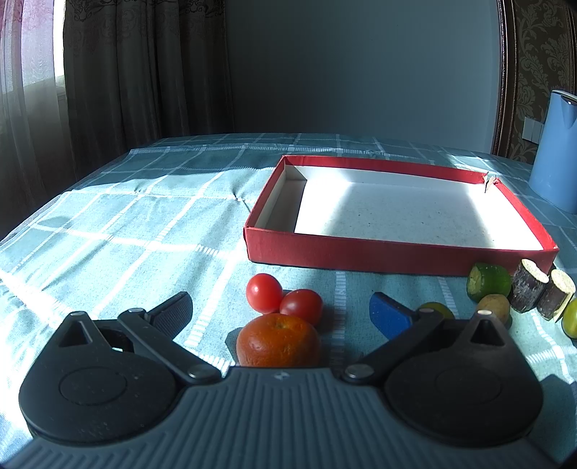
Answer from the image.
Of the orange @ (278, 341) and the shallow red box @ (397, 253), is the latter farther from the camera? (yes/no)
yes
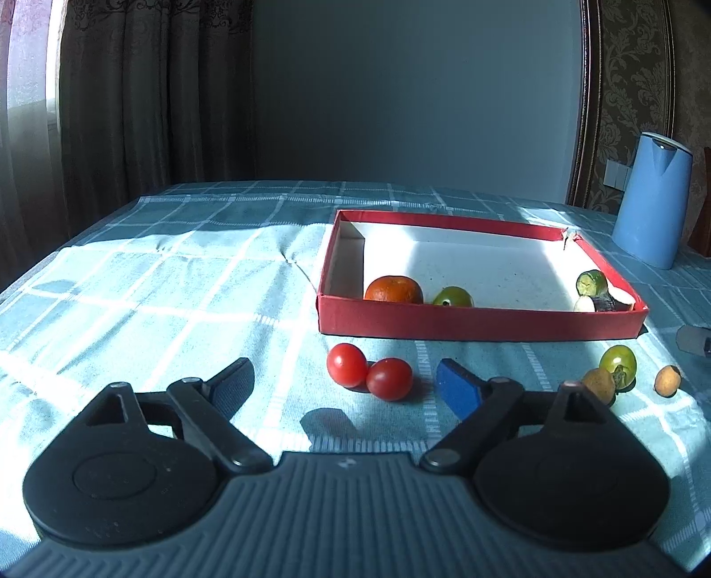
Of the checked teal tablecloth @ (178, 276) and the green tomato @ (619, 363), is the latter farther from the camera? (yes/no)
no
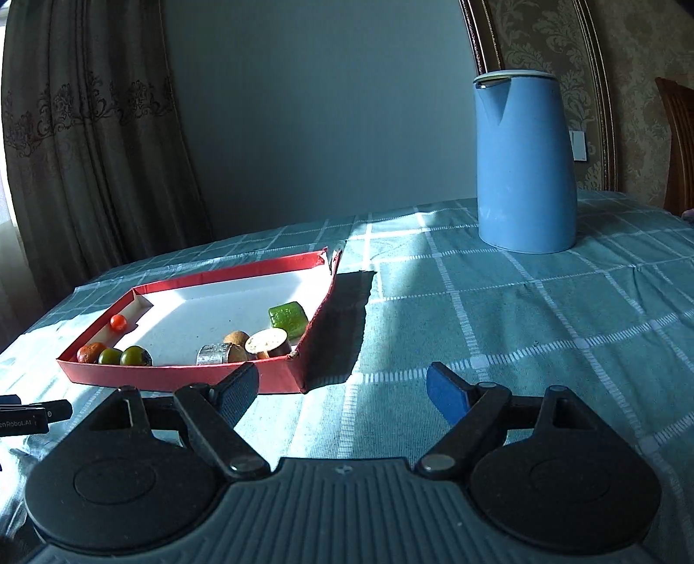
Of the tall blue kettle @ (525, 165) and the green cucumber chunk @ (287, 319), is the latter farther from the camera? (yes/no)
no
